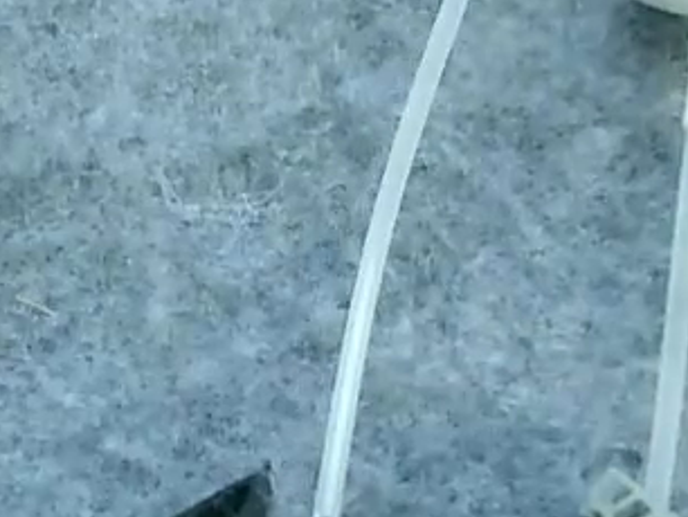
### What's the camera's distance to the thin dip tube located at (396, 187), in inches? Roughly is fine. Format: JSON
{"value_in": 6}

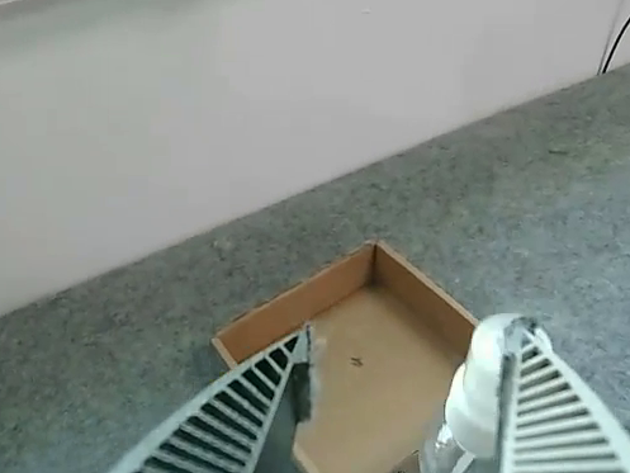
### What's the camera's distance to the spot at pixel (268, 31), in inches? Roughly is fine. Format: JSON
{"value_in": 19}

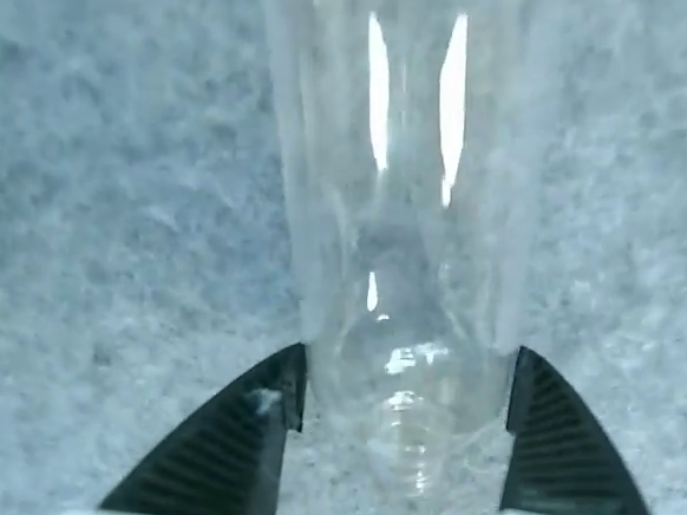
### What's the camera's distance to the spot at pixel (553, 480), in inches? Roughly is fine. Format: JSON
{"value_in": 3}

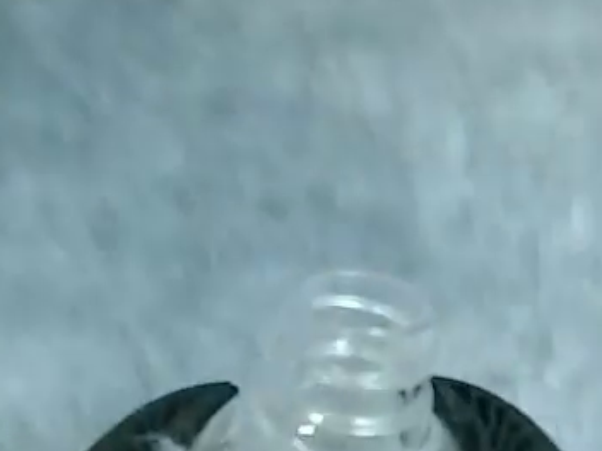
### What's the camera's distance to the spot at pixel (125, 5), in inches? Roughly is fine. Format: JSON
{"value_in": 5}

